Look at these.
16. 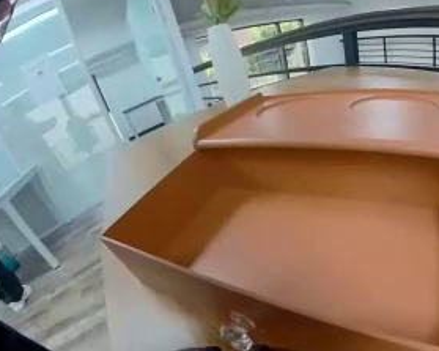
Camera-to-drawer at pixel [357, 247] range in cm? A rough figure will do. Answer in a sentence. It's about 14 cm away.
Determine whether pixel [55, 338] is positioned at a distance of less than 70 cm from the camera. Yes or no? no
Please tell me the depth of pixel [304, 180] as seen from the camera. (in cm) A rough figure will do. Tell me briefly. Around 19 cm.
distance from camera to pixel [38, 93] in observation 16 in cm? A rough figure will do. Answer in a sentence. It's 227 cm away.
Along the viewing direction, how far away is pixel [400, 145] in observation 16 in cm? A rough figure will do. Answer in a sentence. Its depth is about 14 cm.
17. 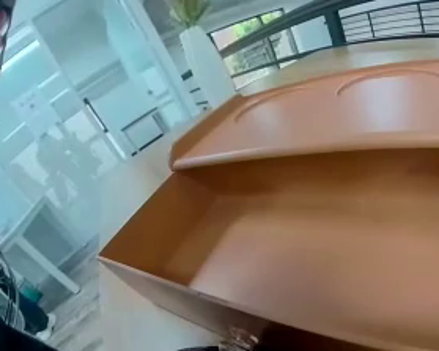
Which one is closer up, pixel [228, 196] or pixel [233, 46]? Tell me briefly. Should be pixel [228, 196].
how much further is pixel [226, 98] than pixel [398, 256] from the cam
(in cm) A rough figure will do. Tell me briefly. By about 43 cm.
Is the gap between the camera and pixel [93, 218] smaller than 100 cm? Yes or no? no
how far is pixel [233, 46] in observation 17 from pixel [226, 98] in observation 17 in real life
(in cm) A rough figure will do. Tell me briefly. About 150 cm, straight-line.
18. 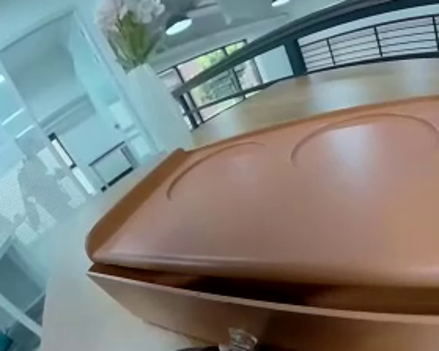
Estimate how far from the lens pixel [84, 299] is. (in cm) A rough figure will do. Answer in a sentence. The camera is 26 cm from pixel [84, 299].
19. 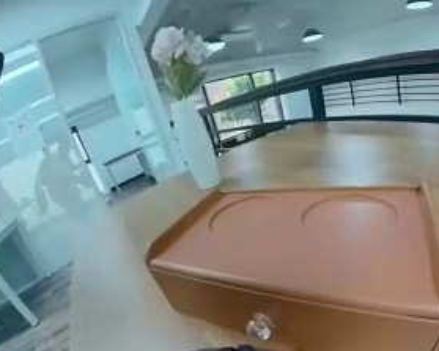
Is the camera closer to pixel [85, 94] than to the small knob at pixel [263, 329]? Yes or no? no
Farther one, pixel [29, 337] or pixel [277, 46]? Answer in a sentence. The farther one is pixel [277, 46].
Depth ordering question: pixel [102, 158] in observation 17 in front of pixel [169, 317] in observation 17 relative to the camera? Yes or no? no
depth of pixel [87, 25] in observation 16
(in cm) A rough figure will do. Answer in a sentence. The depth is 337 cm.
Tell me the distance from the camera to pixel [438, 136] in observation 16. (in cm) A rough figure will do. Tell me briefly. Close to 12 cm.
